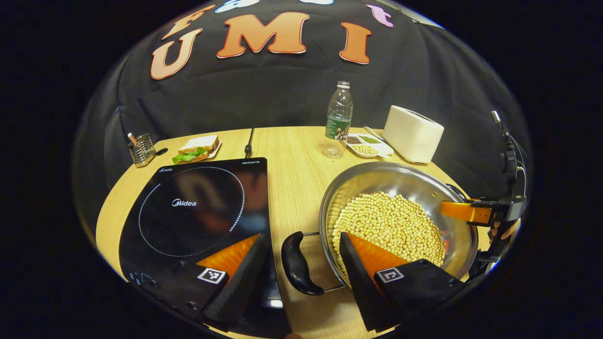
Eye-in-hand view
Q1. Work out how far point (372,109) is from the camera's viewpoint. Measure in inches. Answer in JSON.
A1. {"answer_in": 24.2}

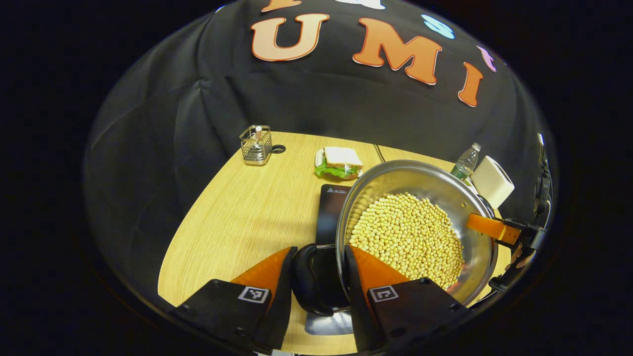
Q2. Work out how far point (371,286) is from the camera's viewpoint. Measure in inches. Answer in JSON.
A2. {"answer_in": 2.9}

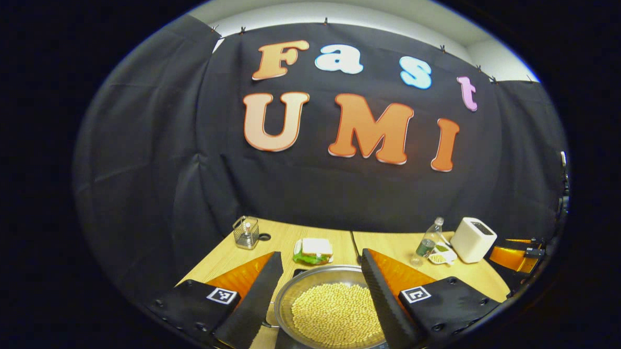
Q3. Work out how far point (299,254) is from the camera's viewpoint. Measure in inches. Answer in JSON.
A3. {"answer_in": 18.8}

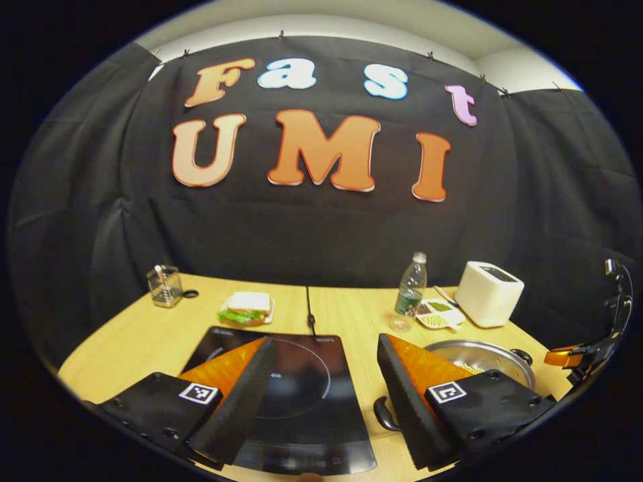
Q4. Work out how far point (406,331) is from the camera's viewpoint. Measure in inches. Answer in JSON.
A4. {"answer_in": 18.2}

